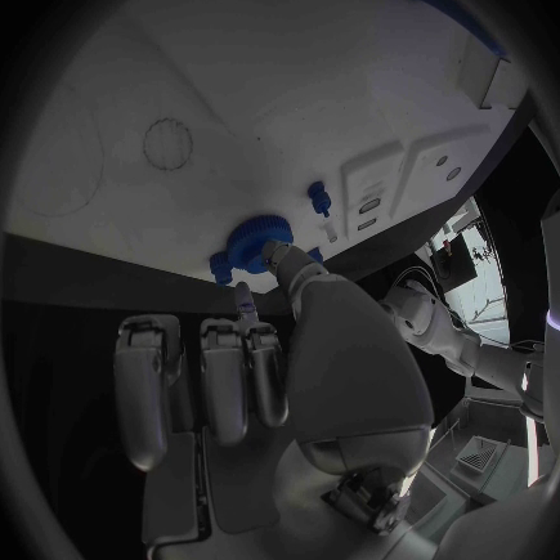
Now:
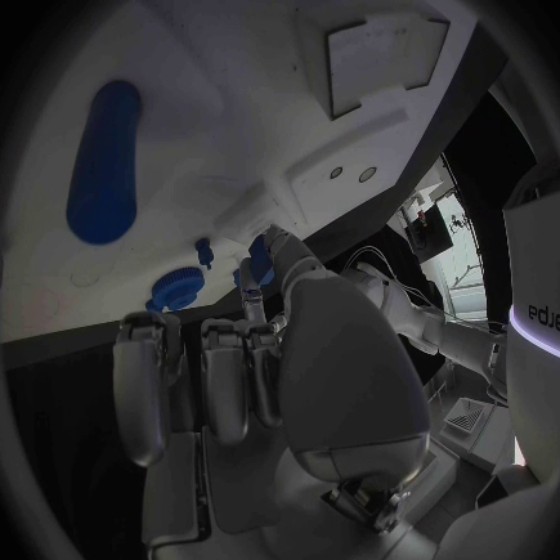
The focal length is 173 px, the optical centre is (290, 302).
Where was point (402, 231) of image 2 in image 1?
[427, 259]
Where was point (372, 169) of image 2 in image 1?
[458, 169]
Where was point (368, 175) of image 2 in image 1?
[454, 175]
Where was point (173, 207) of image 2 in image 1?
[336, 108]
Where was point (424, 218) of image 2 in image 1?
[449, 247]
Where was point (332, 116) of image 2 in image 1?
[482, 104]
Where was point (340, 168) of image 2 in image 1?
[446, 157]
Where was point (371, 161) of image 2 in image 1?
[461, 161]
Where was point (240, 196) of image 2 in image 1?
[379, 144]
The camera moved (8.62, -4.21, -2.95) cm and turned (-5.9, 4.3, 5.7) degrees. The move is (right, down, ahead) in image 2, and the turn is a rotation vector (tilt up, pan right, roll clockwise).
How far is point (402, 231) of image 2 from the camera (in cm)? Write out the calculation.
In image 1: (427, 259)
Lens distortion: too large to triangulate
Depth by eye ≈ 133.9 cm
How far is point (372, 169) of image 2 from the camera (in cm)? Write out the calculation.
In image 1: (458, 169)
Lens distortion: too large to triangulate
Depth by eye ≈ 15.3 cm
